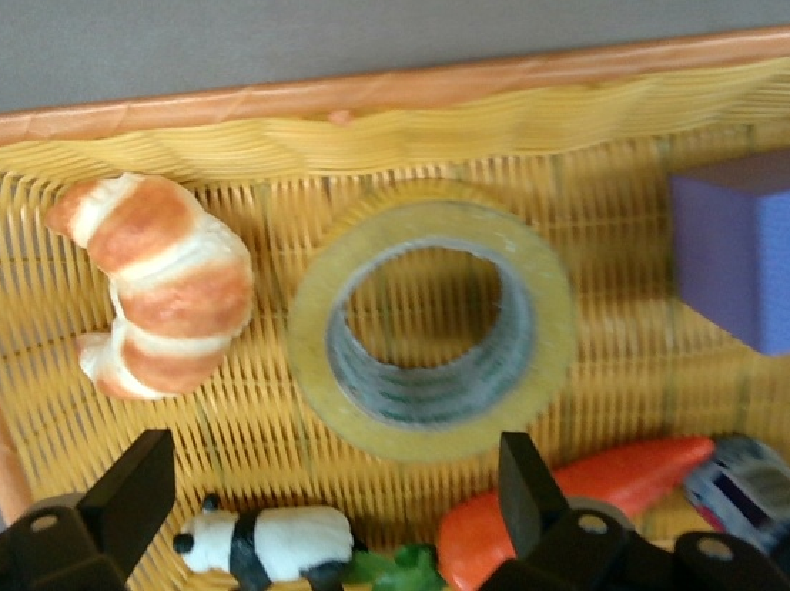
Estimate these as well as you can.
By my estimate, the croissant is 21.0 cm from the camera.
By my estimate, the tape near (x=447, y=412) is 23.6 cm from the camera.
By my estimate, the basket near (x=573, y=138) is 22.9 cm from the camera.
Relative to the jaws, the side-to-side position of the croissant is 6.3 cm to the left.
For alignment with the tape, the direction of travel is right.
To be aimed dead at the croissant, I should move in my camera view up.
In end-effector coordinates, the vertical delta from the gripper's pointing axis to the basket is 10.5 cm up.
